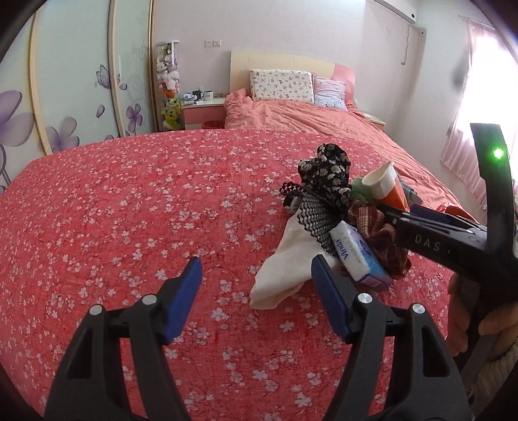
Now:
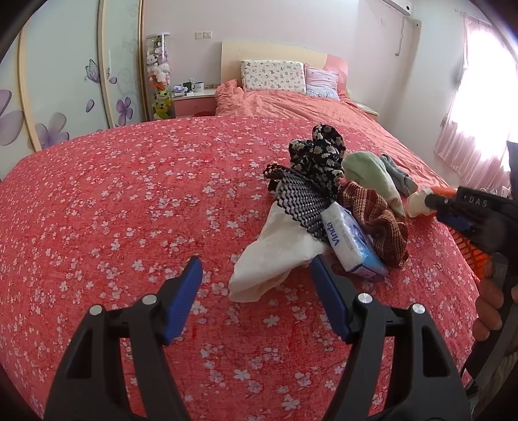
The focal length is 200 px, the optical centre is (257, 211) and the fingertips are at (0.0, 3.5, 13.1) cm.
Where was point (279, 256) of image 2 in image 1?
[296, 268]
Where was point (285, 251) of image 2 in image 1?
[301, 264]
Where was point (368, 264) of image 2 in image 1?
[374, 274]
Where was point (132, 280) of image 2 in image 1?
[155, 288]
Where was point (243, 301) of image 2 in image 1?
[261, 308]
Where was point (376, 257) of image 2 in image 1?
[381, 267]
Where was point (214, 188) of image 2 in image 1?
[232, 203]
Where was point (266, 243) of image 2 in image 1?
[284, 256]
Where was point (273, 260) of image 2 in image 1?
[290, 272]
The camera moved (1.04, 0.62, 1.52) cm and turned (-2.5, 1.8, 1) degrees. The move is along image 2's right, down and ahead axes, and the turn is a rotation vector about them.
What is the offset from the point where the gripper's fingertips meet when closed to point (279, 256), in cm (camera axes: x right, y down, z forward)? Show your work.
Match in image 1: (296, 268)
Lens distortion: too large to triangulate
Depth by eye ≈ 12.5 cm
Right of the camera = (x − centre x) × depth / focal length = (279 − 257) × 12.5 / 200 = 1.4 cm
Down from the camera = (y − centre y) × depth / focal length = (256 − 211) × 12.5 / 200 = 2.8 cm
From the fingertips = (right, down, depth) − fingertips = (1.4, 2.8, 12.5) − (0.0, 3.5, 13.1) = (1.4, -0.7, -0.6) cm
If I closed now, would that point be between the fingertips? yes
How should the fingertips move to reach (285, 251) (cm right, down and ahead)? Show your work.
Match in image 1: (301, 264)
Lens distortion: too large to triangulate
Depth by eye ≈ 12.6 cm
Right of the camera = (x − centre x) × depth / focal length = (285 − 257) × 12.6 / 200 = 1.8 cm
Down from the camera = (y − centre y) × depth / focal length = (251 − 211) × 12.6 / 200 = 2.5 cm
From the fingertips = (right, down, depth) − fingertips = (1.8, 2.5, 12.6) − (0.0, 3.5, 13.1) = (1.8, -1.0, -0.5) cm
If I closed now, would that point be between the fingertips? yes
